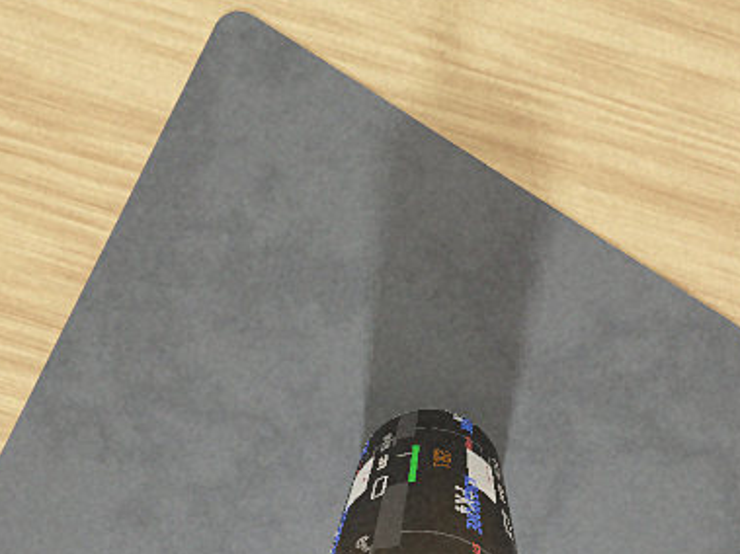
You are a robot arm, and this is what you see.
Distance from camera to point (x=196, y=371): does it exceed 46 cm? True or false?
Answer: False
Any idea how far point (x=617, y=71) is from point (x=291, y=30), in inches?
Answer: 4.3 in
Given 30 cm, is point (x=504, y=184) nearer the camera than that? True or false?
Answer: True
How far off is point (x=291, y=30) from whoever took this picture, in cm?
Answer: 21.4 cm
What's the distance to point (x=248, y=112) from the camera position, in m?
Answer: 0.218 m
